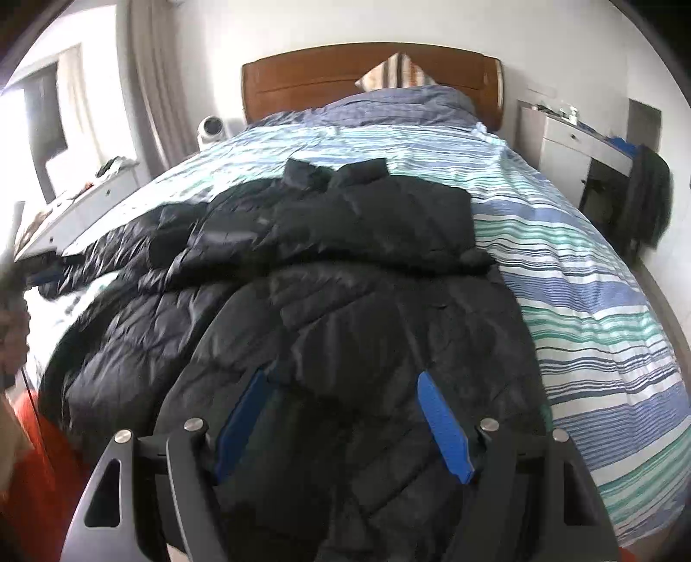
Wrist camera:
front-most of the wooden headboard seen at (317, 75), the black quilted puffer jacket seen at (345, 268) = the black quilted puffer jacket
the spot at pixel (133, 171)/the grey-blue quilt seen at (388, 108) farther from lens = the spot at pixel (133, 171)
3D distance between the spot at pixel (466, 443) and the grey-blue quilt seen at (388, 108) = 1.496 m
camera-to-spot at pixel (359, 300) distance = 0.198 m
